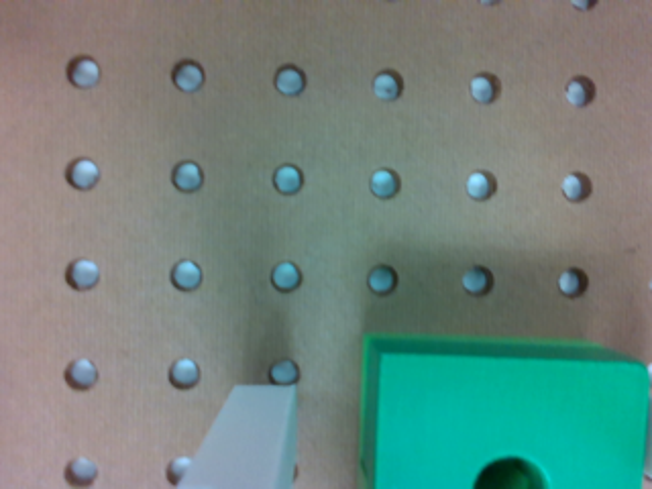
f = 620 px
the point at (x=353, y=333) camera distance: 0.163 meters.
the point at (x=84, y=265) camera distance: 0.158 meters.
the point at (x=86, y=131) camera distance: 0.156 meters.
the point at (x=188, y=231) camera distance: 0.159 meters.
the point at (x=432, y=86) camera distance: 0.162 meters.
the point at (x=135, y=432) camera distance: 0.160 meters.
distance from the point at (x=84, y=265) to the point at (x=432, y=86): 0.099 meters.
